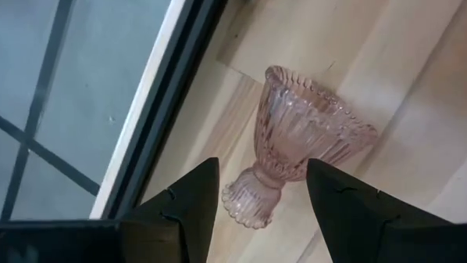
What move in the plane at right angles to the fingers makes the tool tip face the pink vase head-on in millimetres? right: 26mm, up: 9mm
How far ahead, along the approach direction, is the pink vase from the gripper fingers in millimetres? 29mm
